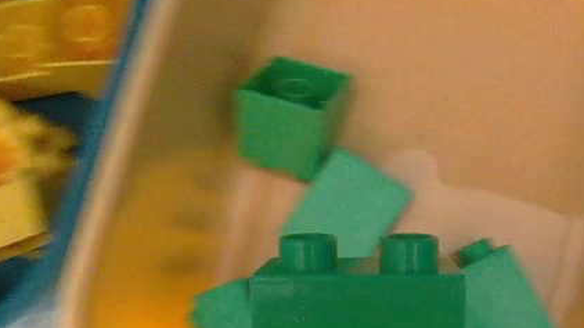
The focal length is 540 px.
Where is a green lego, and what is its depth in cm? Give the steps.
Location: (295, 103)
Edge pixels: (269, 167), (304, 62)
Apparent size = sqrt((304 - 269)^2 + (167 - 62)^2) = 111 px
Physical size ≈ 4.1 cm
Depth = focal length * physical size / apparent size = 540 * 4.1 / 111 = 19.9 cm
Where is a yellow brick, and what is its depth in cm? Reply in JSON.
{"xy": [3, 217], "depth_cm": 16.8}
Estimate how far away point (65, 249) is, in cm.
14.8
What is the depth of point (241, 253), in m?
0.20
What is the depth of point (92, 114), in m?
0.21
